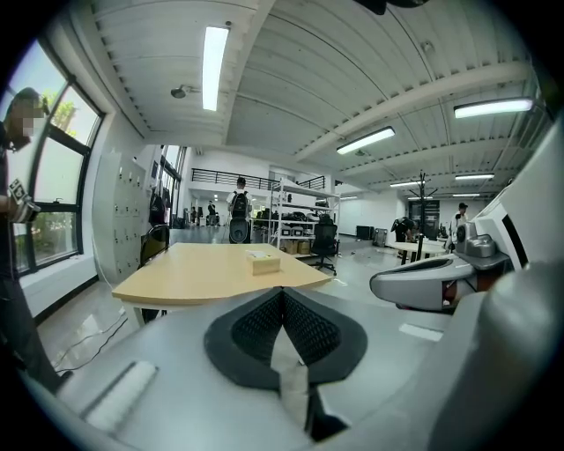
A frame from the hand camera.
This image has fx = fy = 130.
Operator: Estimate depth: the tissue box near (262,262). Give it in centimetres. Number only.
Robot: 67
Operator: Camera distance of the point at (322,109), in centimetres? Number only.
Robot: 168
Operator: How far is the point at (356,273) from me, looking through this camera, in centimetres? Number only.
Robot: 259
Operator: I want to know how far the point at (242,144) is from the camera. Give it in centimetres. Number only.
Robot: 276
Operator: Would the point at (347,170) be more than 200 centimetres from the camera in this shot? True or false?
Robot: true
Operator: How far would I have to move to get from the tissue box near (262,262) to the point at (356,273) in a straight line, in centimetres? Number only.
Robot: 273
